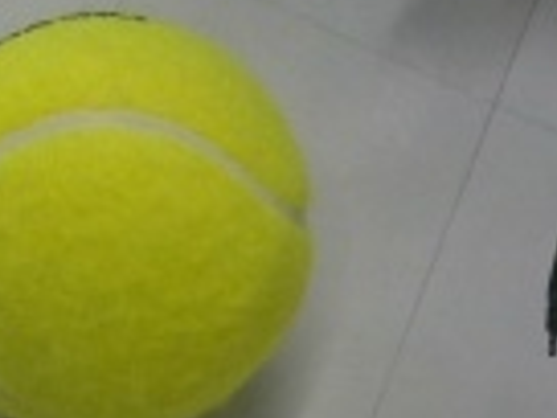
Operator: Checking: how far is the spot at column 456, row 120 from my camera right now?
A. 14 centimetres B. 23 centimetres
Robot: B.
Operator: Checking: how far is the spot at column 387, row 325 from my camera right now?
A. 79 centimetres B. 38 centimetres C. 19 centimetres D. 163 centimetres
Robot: C.
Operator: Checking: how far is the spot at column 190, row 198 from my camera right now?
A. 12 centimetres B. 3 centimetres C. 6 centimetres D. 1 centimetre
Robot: A.
